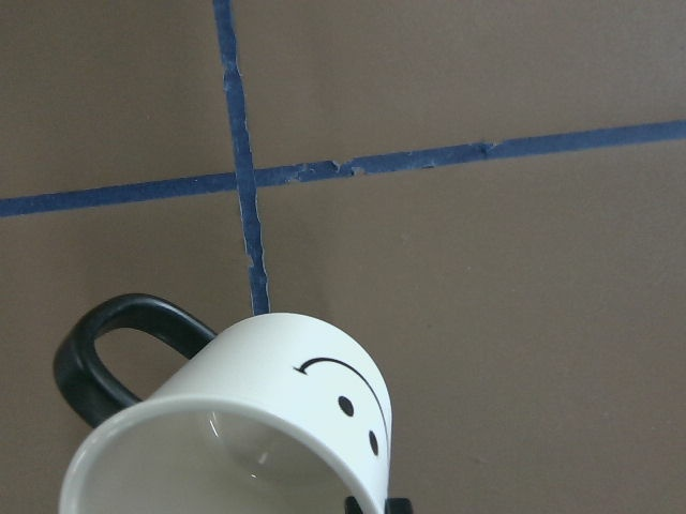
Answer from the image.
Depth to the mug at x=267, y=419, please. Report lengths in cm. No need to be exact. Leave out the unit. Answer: 12
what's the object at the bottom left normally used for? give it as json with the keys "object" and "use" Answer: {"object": "mug", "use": "holding drinks like coffee or tea"}
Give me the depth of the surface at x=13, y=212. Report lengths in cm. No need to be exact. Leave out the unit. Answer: 27
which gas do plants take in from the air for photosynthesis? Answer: carbon dioxide
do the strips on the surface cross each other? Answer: yes, two of the strips cross.
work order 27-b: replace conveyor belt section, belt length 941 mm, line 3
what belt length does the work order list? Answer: 941 mm
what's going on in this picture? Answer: a white mug with a black handle and a smiley face is seen close up over a brown surface marked with blue lines.
